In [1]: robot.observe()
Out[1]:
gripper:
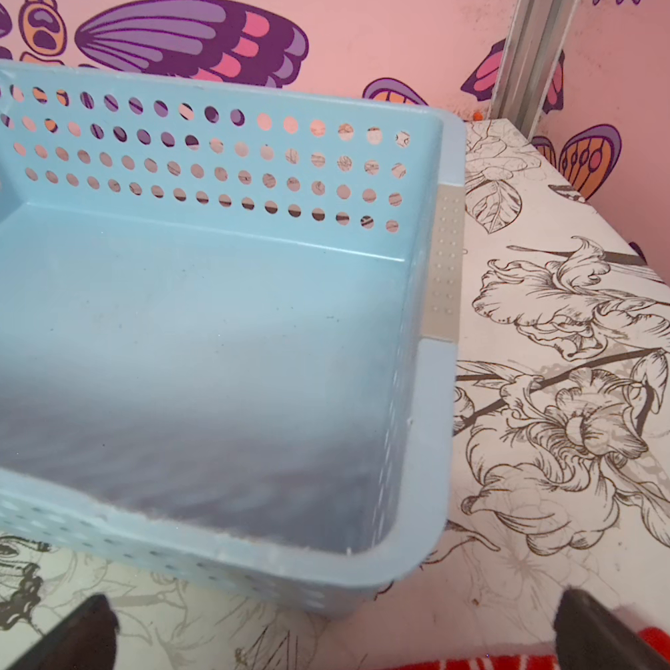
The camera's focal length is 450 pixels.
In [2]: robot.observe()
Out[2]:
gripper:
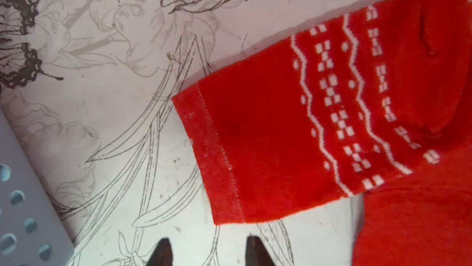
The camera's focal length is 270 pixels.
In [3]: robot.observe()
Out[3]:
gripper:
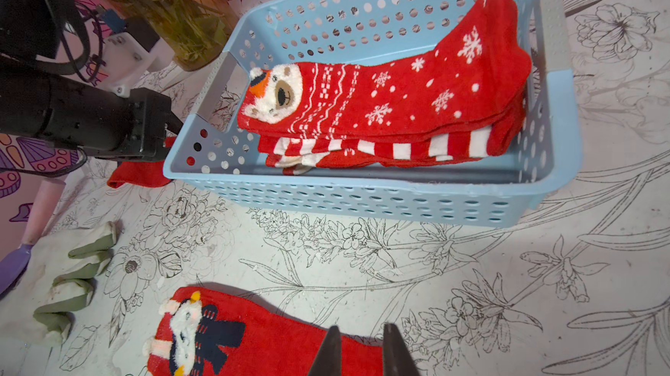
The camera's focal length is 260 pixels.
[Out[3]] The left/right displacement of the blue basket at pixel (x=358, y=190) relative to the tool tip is 0.3 centimeters left.
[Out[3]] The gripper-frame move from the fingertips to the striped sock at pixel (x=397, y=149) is 2.8 centimeters right, 2.5 centimeters up and 13.9 centimeters forward.
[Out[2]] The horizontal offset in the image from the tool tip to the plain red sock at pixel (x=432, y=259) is 11.7 centimeters right.
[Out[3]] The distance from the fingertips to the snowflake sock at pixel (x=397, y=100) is 16.2 centimeters.
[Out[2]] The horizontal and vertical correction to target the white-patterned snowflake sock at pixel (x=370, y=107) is 8.1 centimeters right and 2.5 centimeters up.
